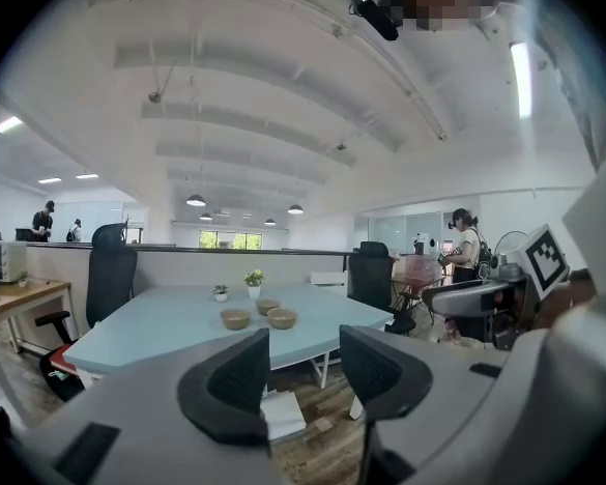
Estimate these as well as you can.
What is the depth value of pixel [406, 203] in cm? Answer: 323
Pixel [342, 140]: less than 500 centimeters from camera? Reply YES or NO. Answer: YES
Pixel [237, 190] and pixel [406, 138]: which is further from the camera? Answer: pixel [237, 190]
